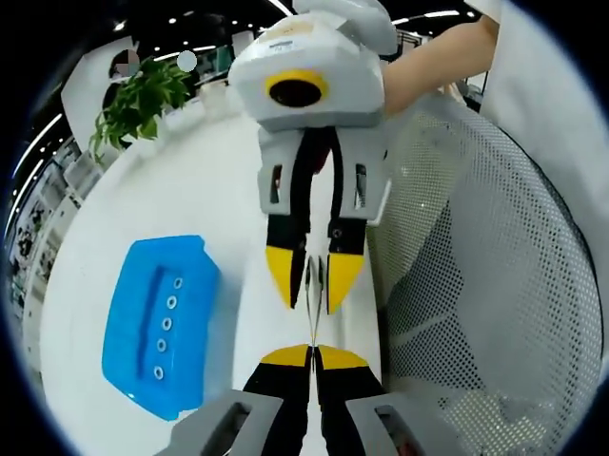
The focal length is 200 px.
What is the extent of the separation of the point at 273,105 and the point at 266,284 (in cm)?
15.9

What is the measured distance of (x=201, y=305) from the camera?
15.8 cm

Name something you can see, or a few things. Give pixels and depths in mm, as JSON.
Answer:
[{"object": "tweezers", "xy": [312, 321], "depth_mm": 170}]

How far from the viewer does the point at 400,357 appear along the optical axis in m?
0.154

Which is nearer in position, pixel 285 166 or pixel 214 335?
pixel 285 166

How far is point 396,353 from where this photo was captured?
16.0 centimetres

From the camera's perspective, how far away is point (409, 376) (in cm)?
13.7

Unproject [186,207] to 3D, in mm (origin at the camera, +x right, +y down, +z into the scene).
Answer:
(-205, -64, 268)

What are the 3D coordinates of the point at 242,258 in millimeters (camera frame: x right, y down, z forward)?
(-81, 12, 211)

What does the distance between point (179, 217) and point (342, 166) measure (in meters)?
0.271

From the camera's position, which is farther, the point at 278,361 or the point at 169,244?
the point at 169,244

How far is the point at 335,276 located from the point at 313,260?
0.082m

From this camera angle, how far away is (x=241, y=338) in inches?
6.41

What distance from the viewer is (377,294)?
0.202 metres

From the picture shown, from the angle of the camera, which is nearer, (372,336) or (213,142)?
(372,336)

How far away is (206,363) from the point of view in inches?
5.81

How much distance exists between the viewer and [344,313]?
173 mm

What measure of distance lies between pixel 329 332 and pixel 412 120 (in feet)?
0.863
